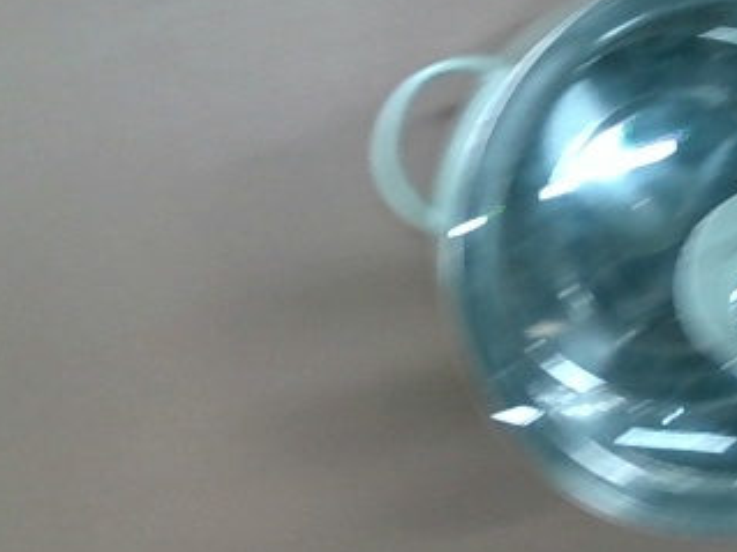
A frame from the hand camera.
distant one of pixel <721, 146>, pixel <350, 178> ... pixel <350, 178>
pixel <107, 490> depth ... 53.4 cm
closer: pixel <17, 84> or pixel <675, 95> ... pixel <675, 95>
